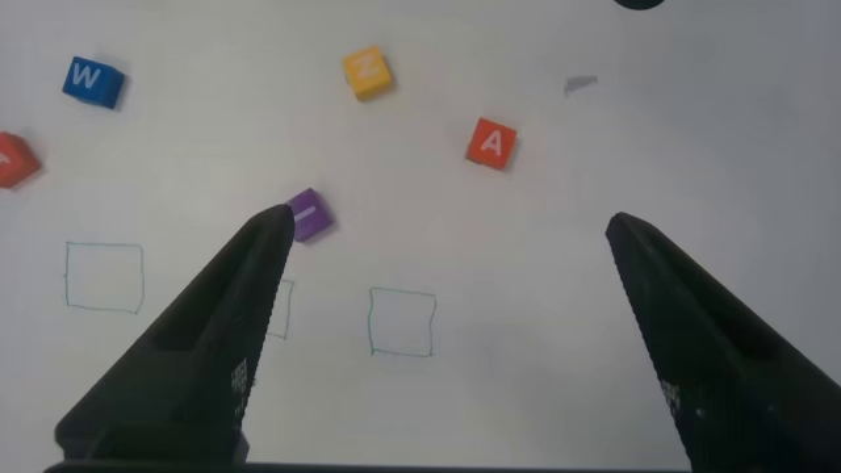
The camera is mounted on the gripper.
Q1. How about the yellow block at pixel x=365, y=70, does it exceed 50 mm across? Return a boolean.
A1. false

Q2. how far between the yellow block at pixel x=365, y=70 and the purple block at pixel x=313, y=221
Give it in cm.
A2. 12.0 cm

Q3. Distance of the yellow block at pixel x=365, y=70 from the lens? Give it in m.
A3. 0.319 m

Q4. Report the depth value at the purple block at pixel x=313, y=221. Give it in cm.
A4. 31.3 cm

